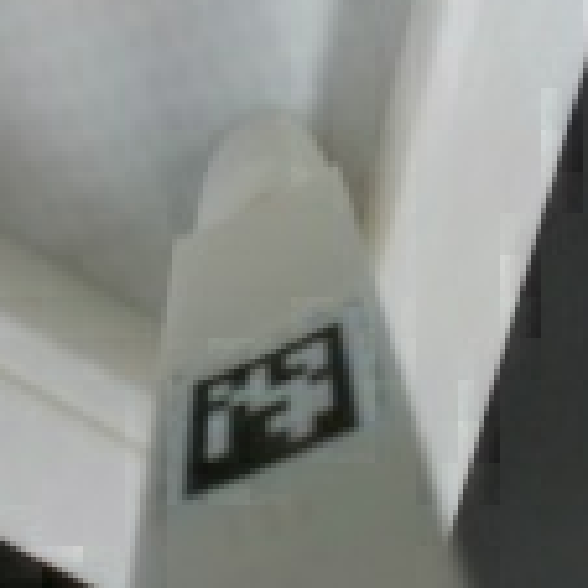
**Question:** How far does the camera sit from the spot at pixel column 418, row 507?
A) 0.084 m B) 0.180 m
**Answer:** A

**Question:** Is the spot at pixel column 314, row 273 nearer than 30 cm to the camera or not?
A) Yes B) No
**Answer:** A

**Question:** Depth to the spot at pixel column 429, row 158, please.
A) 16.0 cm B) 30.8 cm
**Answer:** A

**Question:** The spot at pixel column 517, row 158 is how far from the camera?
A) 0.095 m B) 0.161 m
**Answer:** B

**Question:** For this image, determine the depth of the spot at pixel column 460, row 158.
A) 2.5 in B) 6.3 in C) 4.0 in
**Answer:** B

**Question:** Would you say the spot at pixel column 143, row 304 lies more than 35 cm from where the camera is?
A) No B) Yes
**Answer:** A

